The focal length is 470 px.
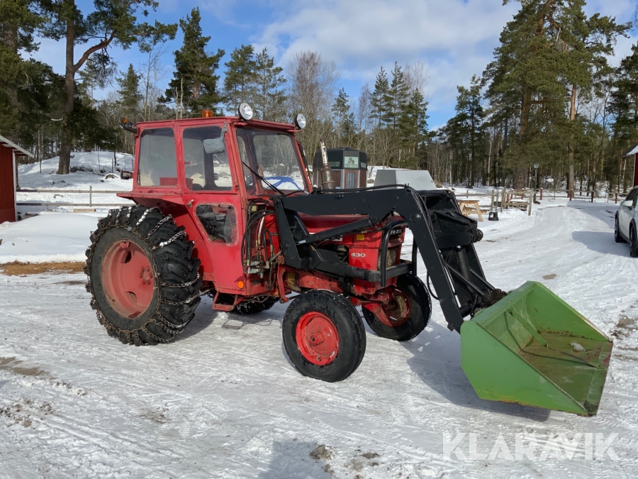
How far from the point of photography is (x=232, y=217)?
455cm

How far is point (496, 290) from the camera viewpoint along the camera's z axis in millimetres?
4090

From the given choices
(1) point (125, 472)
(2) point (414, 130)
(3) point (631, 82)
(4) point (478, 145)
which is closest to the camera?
(1) point (125, 472)

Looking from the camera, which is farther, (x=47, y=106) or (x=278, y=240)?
(x=47, y=106)

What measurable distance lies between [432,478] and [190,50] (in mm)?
36437

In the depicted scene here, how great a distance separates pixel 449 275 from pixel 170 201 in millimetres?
2880

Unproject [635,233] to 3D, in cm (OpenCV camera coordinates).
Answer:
(696, -14, 1031)

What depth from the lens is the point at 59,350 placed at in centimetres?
465

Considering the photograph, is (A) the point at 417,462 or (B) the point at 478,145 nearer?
(A) the point at 417,462

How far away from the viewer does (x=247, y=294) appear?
180 inches

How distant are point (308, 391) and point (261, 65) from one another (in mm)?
38690

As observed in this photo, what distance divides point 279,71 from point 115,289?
119ft

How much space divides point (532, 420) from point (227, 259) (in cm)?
294

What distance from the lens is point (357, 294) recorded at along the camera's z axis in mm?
4410

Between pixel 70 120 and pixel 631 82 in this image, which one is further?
pixel 631 82

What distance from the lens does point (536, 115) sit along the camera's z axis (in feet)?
112

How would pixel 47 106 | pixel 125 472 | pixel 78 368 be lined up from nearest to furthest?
pixel 125 472
pixel 78 368
pixel 47 106

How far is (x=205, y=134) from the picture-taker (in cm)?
464

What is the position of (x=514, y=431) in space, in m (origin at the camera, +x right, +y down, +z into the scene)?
(1.34, 1.32, 3.21)

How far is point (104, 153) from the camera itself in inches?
1962

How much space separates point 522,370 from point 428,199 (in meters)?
1.88

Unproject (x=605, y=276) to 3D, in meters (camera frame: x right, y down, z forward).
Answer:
(5.08, 0.65, 8.33)

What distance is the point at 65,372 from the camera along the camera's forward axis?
4.11 m
